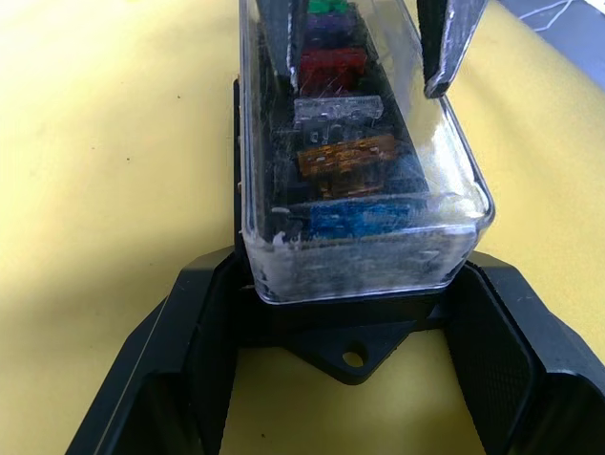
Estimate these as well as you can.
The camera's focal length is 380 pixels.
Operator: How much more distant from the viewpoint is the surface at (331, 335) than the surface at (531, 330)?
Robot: 2.1 cm
